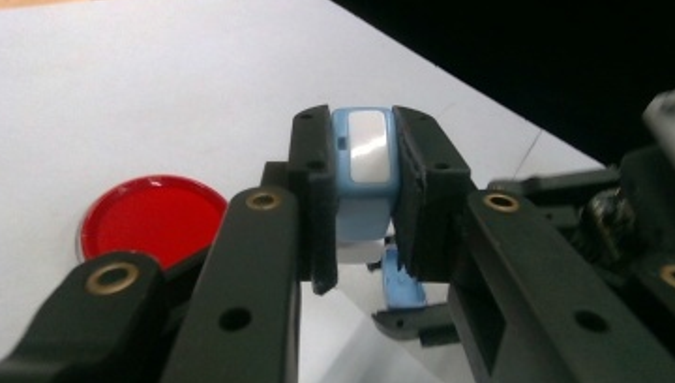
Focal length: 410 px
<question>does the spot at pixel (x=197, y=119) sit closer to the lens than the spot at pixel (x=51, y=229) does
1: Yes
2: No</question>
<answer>2</answer>
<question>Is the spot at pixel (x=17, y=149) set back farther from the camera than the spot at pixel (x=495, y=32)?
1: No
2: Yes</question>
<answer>1</answer>
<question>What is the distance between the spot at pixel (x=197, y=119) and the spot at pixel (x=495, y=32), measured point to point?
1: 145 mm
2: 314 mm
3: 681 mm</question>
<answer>3</answer>
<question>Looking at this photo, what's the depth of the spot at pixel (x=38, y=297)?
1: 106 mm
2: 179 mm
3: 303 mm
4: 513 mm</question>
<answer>2</answer>
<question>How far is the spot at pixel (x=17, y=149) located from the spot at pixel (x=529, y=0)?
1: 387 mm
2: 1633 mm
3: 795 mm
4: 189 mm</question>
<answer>3</answer>
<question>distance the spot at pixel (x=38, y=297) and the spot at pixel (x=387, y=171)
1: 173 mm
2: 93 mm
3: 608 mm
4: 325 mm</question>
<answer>1</answer>
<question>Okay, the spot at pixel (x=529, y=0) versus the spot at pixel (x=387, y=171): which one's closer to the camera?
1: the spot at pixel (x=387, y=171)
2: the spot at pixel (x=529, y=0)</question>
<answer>1</answer>
